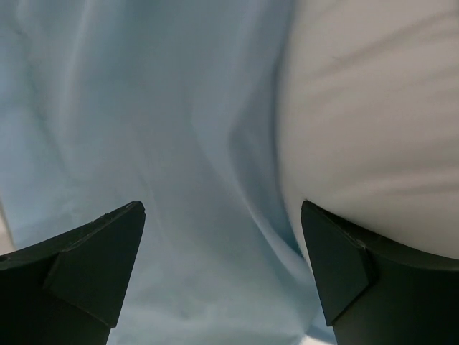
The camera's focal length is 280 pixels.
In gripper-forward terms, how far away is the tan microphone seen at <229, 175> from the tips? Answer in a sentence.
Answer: I can't answer that: there isn't a tan microphone in the photo.
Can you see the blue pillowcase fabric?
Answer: Yes.
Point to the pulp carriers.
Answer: I can't find the pulp carriers in this picture.
